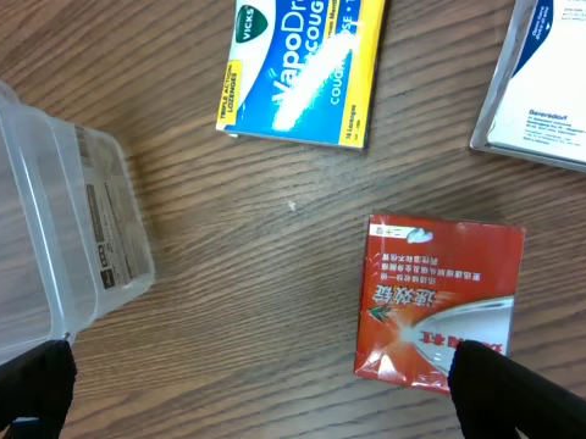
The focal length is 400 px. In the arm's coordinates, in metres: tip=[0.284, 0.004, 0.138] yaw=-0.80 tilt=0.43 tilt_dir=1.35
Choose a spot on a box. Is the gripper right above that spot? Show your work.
Box: pixel (443, 264)
Where the gripper would land: (318, 259)
Gap right in the picture ≈ 0.064 m
Gap up in the picture ≈ 0.006 m
Picture right, in the arm's axes = (cos(yaw), sin(yaw)) = (cos(-0.80), sin(-0.80)) = (0.697, -0.717)
Picture up, in the arm's axes = (-sin(yaw), cos(yaw)) = (0.717, 0.697)
Move = gap right × picture right + gap up × picture up = 0.064 × (0.697, -0.717) + 0.006 × (0.717, 0.697) = (0.049, -0.042) m
Target = tip + move = (0.284, 0.004) + (0.049, -0.042) = (0.333, -0.038) m
Length of the move = √(0.049² + (-0.042)²) = 0.065 m
Lined up (within 0.02 m)? 0.065 ≥ 0.02, so no
